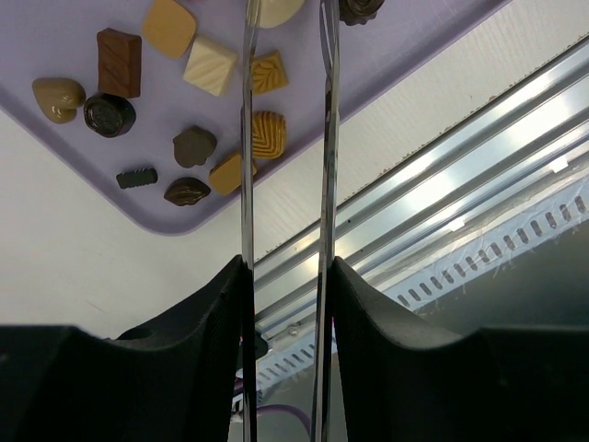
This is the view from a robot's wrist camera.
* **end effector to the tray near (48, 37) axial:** 13.7 centimetres.
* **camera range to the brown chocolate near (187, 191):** 25.4 centimetres.
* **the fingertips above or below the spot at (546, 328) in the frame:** Above.
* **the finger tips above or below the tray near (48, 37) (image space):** Below.
